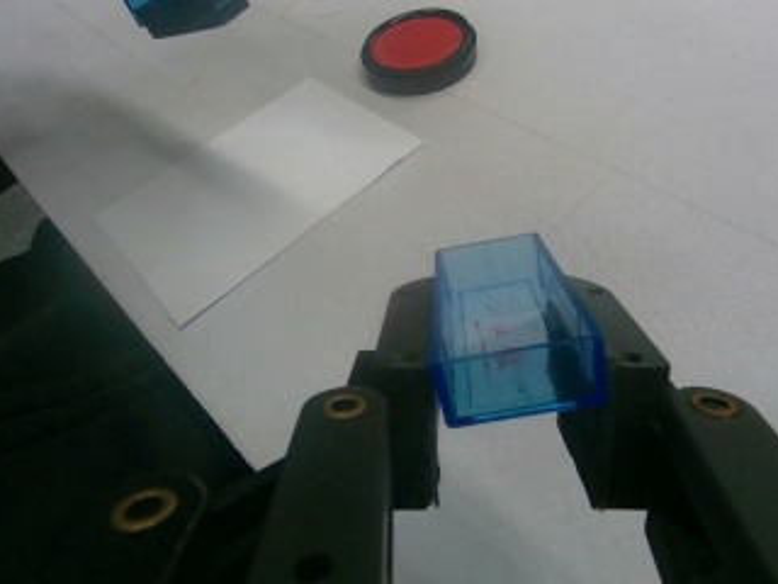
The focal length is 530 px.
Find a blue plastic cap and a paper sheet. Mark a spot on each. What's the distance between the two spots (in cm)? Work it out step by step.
Blue plastic cap: at (516, 358), depth ≈ 7.8 cm
Paper sheet: at (229, 208), depth ≈ 27.0 cm
Gap in the image plane ≈ 13.3 cm
Depth gap = 27.0 - 7.8 = 19.2 cm
Distance = √(gap in the image plane² + depth gap²) = √(13.3² + 19.2²) = 23.4 cm
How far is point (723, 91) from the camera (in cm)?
26.9
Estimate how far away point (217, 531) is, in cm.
6.1
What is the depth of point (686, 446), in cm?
6.5
